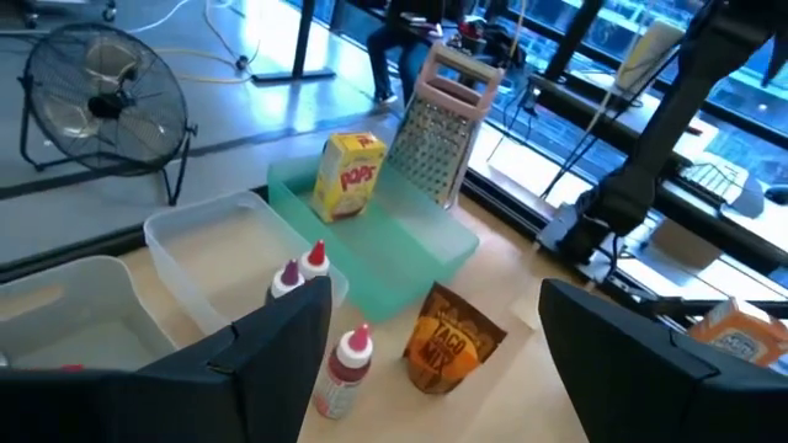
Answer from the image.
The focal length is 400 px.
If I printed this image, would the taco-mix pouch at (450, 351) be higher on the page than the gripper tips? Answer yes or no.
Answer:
no
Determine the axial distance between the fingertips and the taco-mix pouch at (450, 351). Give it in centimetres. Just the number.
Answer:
22.5
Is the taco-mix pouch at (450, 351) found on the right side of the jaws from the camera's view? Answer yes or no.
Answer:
yes
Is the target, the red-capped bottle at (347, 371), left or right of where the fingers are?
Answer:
left
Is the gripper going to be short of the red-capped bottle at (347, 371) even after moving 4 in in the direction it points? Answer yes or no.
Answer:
yes
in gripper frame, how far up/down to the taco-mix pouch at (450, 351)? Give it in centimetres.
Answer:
down: 19.1
